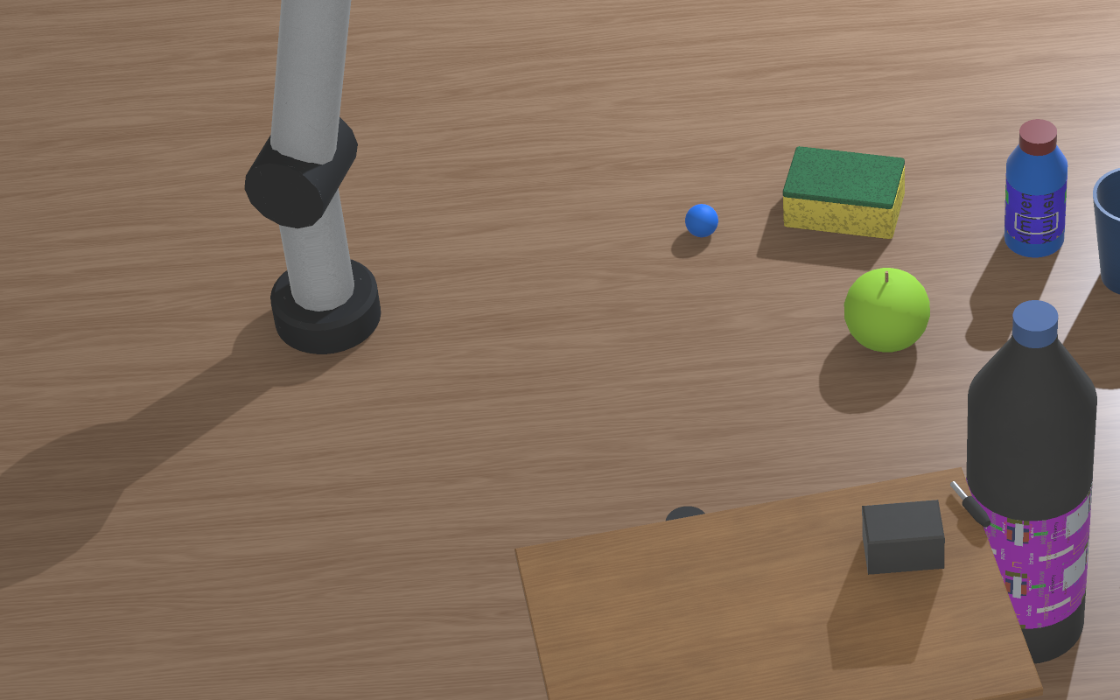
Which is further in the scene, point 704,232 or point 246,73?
point 246,73

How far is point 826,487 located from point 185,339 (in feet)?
1.81

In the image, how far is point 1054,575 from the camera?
2.27m

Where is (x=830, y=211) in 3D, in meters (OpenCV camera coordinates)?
(0.224, -0.115, 2.658)

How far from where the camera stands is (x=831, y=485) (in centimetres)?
247.5

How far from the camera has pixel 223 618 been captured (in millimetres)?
2425

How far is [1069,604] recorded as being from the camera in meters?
2.30

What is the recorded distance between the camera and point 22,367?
2635mm

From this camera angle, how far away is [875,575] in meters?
2.00

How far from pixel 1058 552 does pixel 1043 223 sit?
1.425 ft

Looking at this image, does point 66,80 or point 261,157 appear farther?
point 66,80

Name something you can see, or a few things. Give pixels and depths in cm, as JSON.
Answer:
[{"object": "block", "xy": [903, 536], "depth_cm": 197.6}, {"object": "ball", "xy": [701, 220], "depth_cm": 266.5}]

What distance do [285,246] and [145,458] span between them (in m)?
0.20

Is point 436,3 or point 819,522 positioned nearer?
point 819,522

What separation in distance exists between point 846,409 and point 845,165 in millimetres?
247

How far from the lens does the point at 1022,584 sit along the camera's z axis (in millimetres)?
2274

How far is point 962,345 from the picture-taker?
2572 mm

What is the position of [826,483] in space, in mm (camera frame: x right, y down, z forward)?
(205, 103, 2476)
